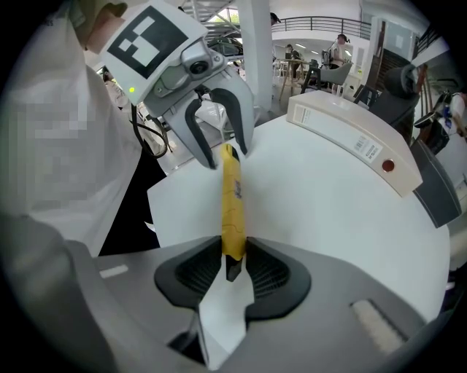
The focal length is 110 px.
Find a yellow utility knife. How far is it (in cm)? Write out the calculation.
Location: (232, 201)
Opposite edges: (221, 212), (242, 212)
Span in the image = 242 − 221 = 21 px
Actual span ≈ 2.4 cm
Distance = focal length × actual span ÷ span in the image = 110 × 2.4 ÷ 21 = 12.6 cm
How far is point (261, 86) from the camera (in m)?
1.009
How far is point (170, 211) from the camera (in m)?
0.138
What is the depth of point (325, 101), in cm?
17.6
